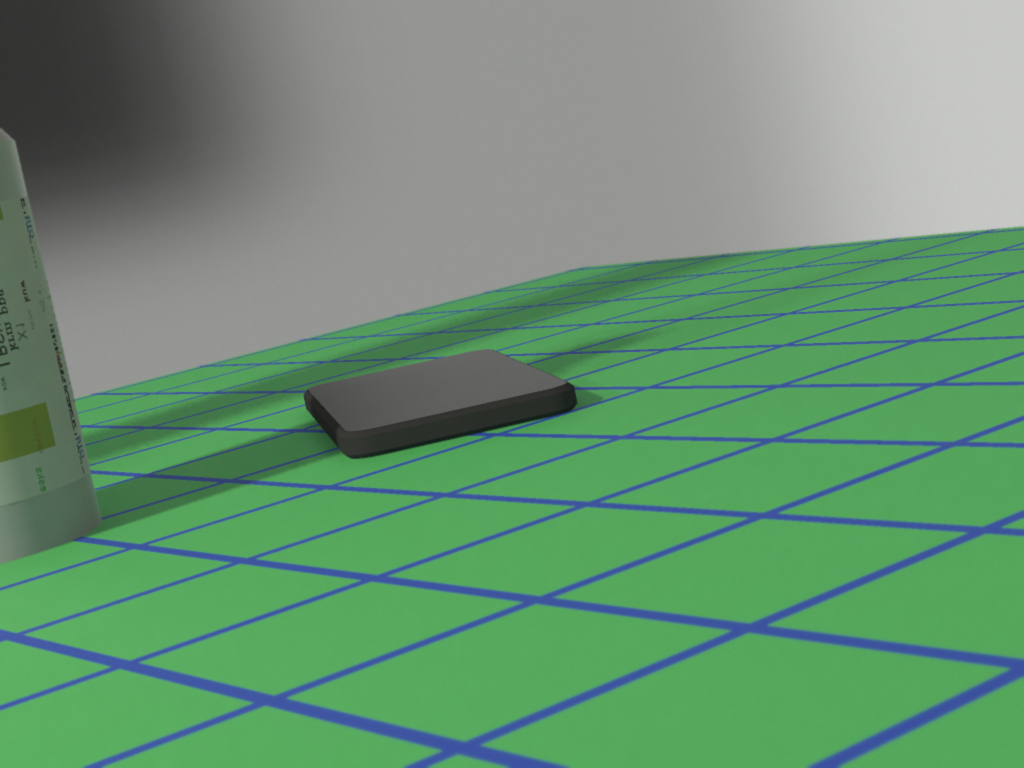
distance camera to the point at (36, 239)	0.557 m
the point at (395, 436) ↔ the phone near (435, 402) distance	0.033 m
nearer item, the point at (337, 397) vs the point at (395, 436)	the point at (395, 436)
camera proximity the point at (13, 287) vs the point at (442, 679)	the point at (442, 679)
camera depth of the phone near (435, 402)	0.618 m
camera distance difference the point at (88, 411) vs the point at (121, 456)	0.175 m
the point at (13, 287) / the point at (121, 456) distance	0.174 m
